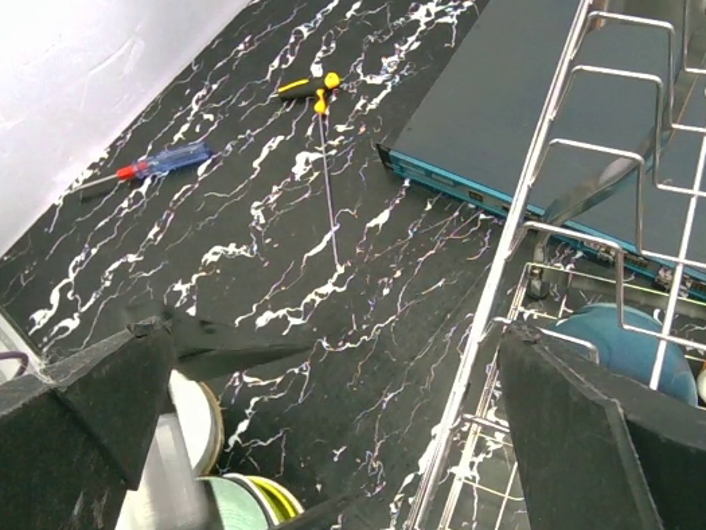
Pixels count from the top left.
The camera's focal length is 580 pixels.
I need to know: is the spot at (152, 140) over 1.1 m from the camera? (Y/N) N
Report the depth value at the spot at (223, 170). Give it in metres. ~0.712 m
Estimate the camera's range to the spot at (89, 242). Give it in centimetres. ~71.7 cm
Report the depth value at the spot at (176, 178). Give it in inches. ~28.6 in
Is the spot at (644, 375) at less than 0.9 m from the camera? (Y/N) Y
